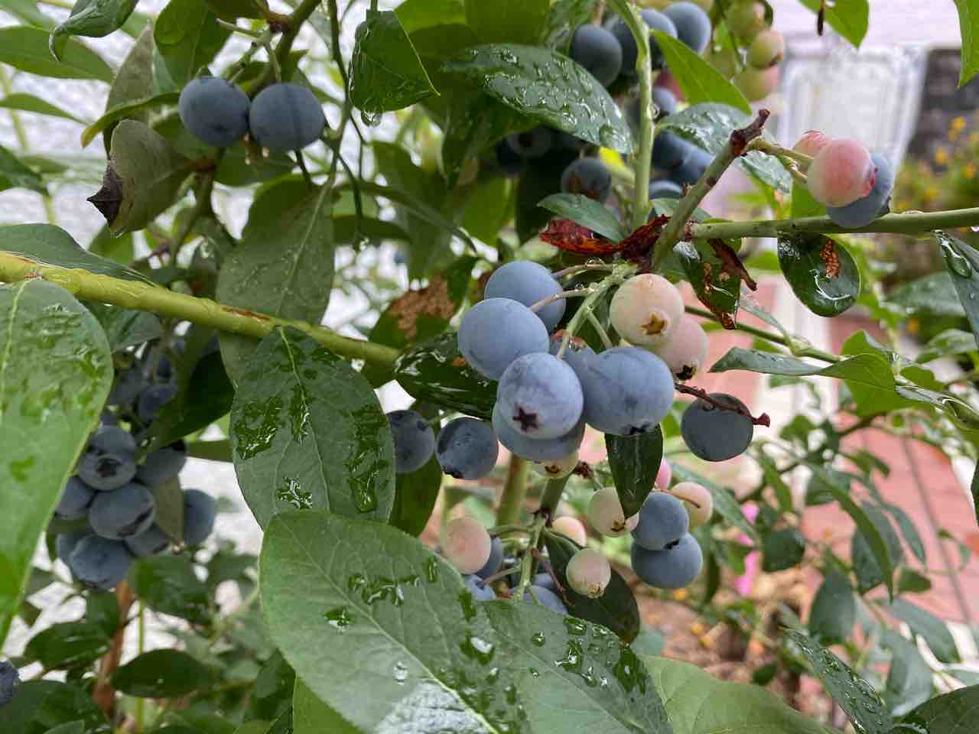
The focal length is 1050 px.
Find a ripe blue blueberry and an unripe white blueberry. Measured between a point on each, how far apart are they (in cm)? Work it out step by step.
Ripe blue blueberry: pixel (626, 391), depth: about 17.2 cm
Unripe white blueberry: pixel (646, 310), depth: about 17.4 cm
Offset across the image: about 1.4 cm
Depth offset = 17.4 - 17.2 = 0.2 cm
Distance = sqrt(offset across the image^2 + depth offset^2) = sqrt(1.4^2 + 0.2^2) = 1.4 cm
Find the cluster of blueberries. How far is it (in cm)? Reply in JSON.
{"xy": [128, 482], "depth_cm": 27.7}
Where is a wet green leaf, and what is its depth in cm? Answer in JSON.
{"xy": [310, 433], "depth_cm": 19.7}
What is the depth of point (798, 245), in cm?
19.9
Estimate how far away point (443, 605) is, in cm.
17.0
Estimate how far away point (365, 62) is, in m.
0.204
